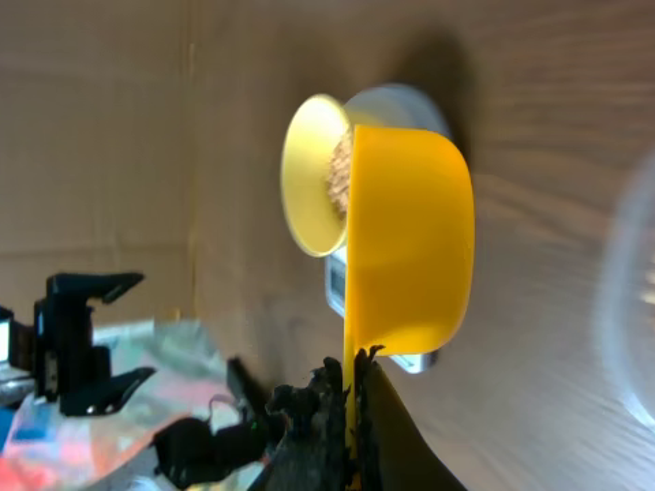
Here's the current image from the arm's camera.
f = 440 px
1. Could you check if pixel (607, 325) is closer to the camera than 60 cm? Return a boolean.
true
2. Pixel (183, 370): how much farther than pixel (457, 26)? Report lengths in centimetres.
roughly 90.3 cm
3. Relative to the camera, is pixel (321, 236) farther off than pixel (47, 236)? Return a boolean.
false
4. What is the depth value of pixel (94, 442)? Report lengths in centimetres.
roughly 114.6 cm
5. How much distance lies between pixel (516, 203) and pixel (607, 325), point to point? Report lengths in centimetres.
roughly 8.8 cm
6. From this vantage point, how far off is pixel (516, 203)? Report lengths in centimetres.
roughly 27.8 cm
